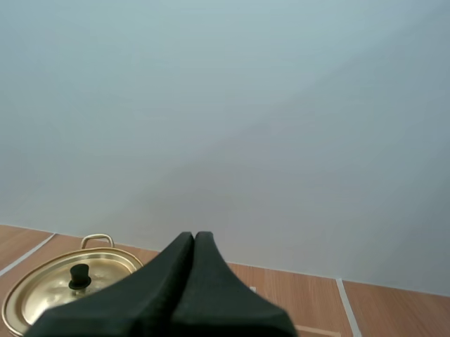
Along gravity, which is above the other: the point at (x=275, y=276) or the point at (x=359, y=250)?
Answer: the point at (x=359, y=250)
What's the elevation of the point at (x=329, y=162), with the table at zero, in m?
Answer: 0.232 m
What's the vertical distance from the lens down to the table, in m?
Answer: 0.355 m
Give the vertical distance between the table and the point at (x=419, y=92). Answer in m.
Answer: 0.357 m
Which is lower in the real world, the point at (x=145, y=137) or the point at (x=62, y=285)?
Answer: the point at (x=62, y=285)
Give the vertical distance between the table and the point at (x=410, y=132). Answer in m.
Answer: 0.295 m
